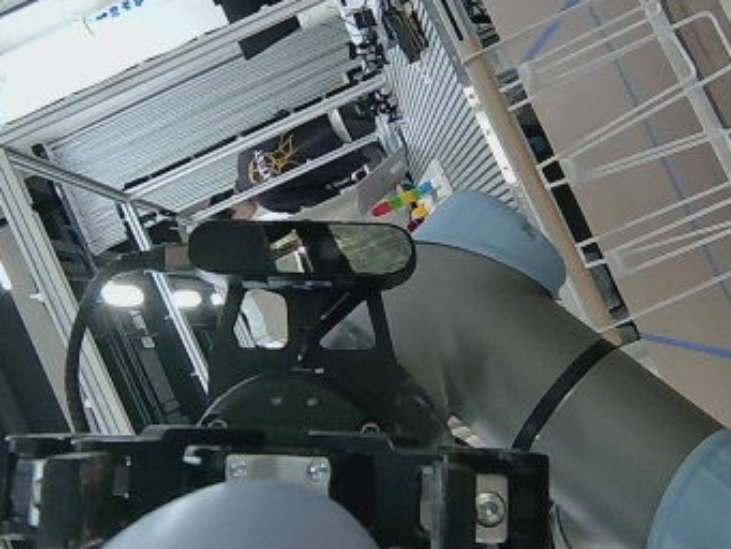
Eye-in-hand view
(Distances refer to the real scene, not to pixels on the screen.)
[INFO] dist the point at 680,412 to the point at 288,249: 217 millimetres.
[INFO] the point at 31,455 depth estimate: 274 millimetres.
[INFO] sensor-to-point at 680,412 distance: 467 millimetres.
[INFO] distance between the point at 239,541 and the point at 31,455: 147 millimetres.
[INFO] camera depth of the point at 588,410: 466 millimetres.
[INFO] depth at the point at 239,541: 147 millimetres.
